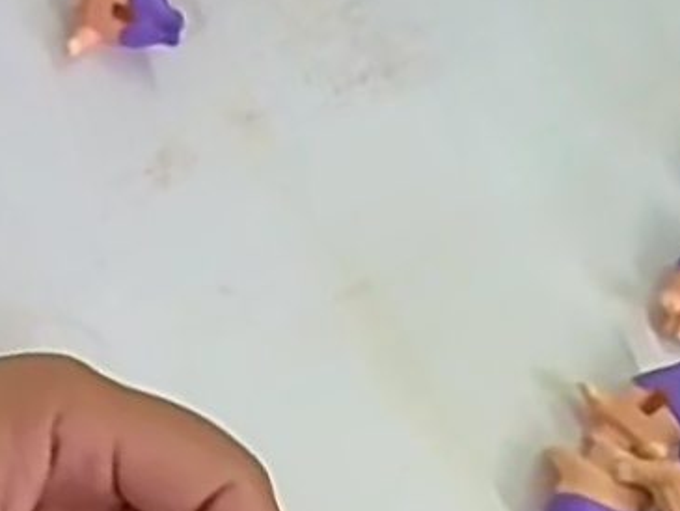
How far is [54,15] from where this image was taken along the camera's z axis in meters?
0.34

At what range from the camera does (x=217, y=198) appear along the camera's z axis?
337 millimetres

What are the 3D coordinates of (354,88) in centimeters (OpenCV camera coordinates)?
(0.3, -4.4, 35.4)

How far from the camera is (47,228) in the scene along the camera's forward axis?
0.33 metres

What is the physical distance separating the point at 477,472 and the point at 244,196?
9.2 centimetres

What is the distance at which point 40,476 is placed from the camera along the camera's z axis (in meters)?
0.25

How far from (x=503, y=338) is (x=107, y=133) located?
11.7 cm

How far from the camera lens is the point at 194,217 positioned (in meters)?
0.33

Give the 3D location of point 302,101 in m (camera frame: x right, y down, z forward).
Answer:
(-0.011, -0.040, 0.348)

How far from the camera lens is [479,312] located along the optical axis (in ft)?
1.14

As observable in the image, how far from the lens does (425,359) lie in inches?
13.32

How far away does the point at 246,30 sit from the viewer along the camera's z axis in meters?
0.35

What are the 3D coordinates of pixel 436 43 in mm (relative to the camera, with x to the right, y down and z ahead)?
(25, -58, 370)

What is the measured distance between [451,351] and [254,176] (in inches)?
2.70

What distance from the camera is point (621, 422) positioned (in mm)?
333
